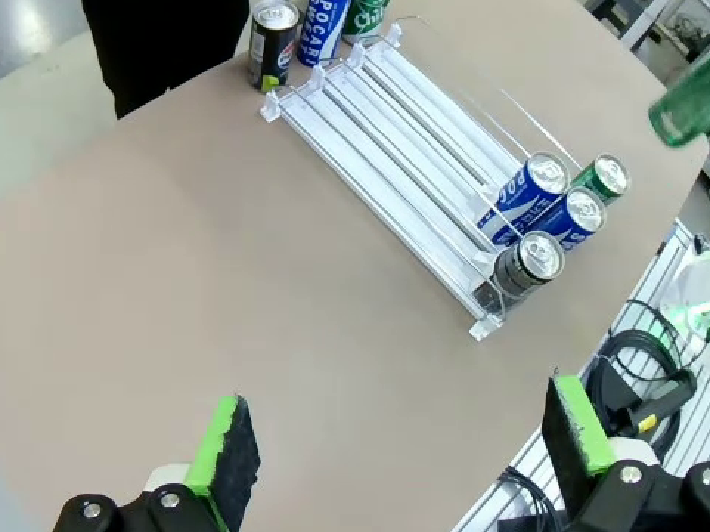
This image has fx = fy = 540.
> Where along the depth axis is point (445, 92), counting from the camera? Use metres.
It's 0.722 metres away.
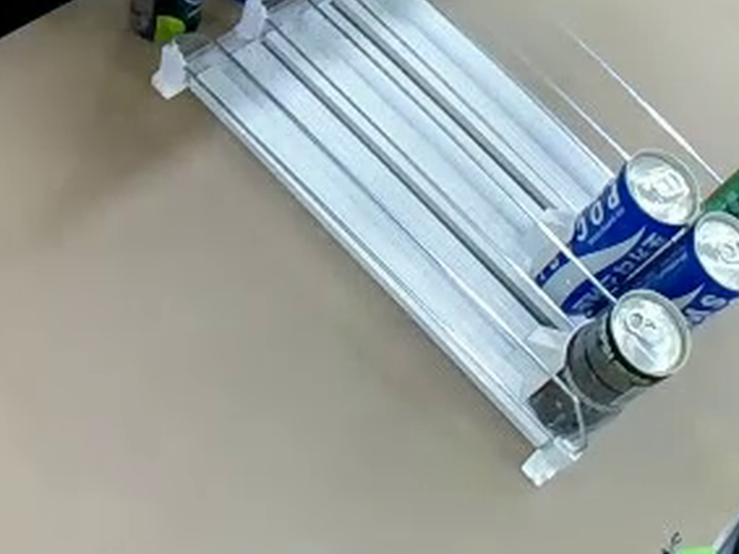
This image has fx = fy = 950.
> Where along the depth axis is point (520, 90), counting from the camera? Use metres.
It's 0.729 metres away.
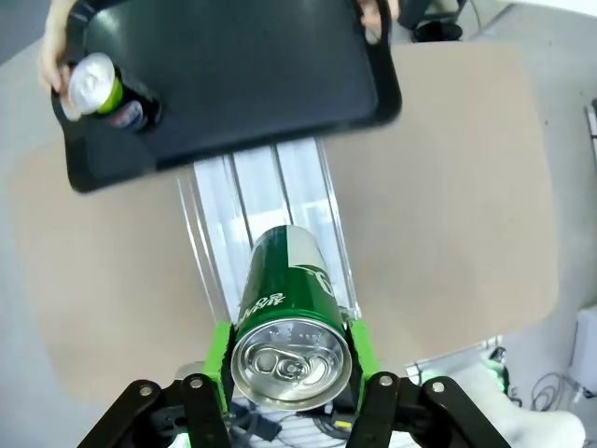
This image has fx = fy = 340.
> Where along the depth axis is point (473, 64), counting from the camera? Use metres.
It's 0.543 metres away.
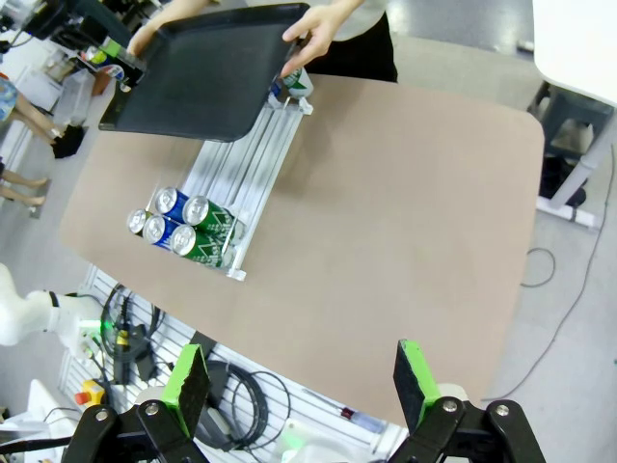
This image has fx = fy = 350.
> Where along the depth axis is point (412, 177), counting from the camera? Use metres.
It's 0.589 metres away.
